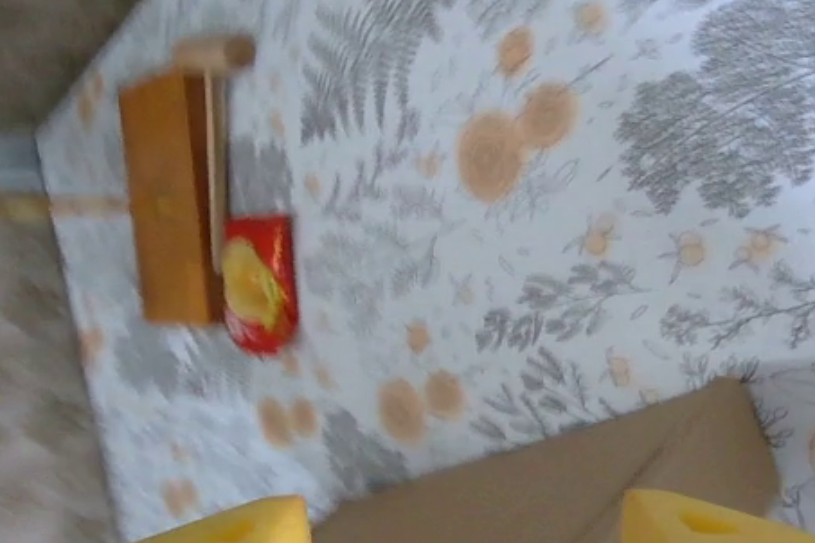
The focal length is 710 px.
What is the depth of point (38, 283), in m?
0.846
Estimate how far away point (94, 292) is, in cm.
74.8
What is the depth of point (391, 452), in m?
0.454
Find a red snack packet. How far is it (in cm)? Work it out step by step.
Pixel: (261, 306)
Opposite edges: (257, 218), (263, 355)
Span in the image = sqrt((263 - 257)^2 + (355 - 218)^2) = 137 px
Actual span ≈ 10.2 cm
Distance = focal length * actual span / span in the image = 710 * 10.2 / 137 = 52.9 cm
